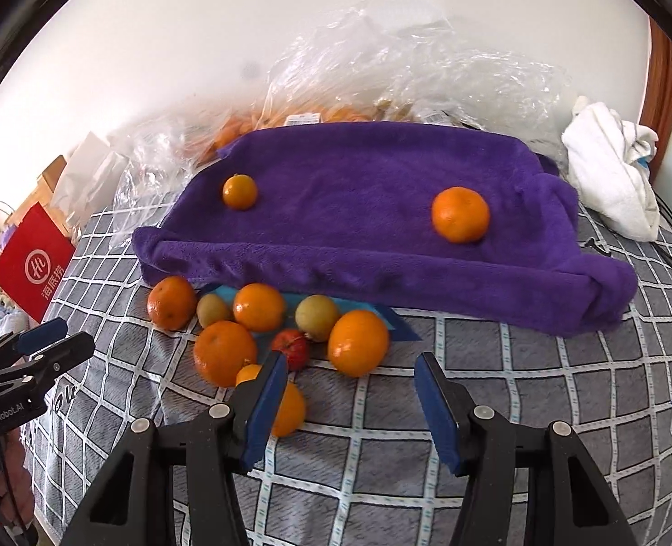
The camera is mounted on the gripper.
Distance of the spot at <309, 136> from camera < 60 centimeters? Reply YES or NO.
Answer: YES
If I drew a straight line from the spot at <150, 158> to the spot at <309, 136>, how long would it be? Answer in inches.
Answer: 9.4 inches
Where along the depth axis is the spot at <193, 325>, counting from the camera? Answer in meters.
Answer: 0.184 meters
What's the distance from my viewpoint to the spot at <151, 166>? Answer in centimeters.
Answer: 31.6 centimeters
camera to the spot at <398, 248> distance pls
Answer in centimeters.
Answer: 19.8 centimeters
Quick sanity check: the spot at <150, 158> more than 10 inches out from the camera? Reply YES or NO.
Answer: YES
